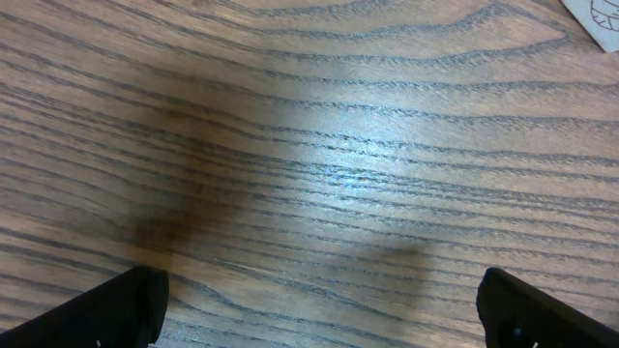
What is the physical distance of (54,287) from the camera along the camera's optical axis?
0.105 metres

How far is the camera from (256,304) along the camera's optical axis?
0.373ft

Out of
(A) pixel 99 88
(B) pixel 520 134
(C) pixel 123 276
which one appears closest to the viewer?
(C) pixel 123 276

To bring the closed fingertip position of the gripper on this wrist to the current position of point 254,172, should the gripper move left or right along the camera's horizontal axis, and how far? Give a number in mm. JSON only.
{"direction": "left", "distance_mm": 19}

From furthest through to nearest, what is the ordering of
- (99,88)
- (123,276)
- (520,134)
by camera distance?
1. (520,134)
2. (99,88)
3. (123,276)

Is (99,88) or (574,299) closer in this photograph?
(99,88)

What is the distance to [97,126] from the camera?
4.10 inches

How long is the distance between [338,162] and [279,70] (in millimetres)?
39

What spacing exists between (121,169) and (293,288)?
73 millimetres

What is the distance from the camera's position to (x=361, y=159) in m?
0.116

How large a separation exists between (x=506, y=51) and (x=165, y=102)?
0.420 feet

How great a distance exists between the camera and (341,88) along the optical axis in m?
0.114

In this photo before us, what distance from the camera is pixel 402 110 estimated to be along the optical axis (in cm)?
11.7

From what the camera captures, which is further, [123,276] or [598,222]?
[598,222]

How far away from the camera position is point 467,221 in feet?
0.401

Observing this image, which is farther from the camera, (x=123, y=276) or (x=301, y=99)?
(x=301, y=99)

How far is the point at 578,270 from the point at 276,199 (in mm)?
129

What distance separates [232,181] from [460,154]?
0.086m

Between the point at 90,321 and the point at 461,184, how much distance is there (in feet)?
0.401

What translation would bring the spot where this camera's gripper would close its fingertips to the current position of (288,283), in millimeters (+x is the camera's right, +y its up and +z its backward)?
(-7, -6, -19)

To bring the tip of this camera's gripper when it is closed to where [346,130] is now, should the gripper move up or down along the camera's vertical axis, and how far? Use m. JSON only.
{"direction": "up", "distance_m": 0.050}

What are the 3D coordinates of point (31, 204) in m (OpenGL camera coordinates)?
(-0.093, -0.010, -0.103)

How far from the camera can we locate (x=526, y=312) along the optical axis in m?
0.072

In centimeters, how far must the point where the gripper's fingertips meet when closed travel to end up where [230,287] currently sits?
3.3

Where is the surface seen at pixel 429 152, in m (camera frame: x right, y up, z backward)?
(0.045, 0.009, -0.119)

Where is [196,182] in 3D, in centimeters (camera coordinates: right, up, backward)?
(-4.0, -0.3, -10.9)

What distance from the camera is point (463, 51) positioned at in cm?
11.8
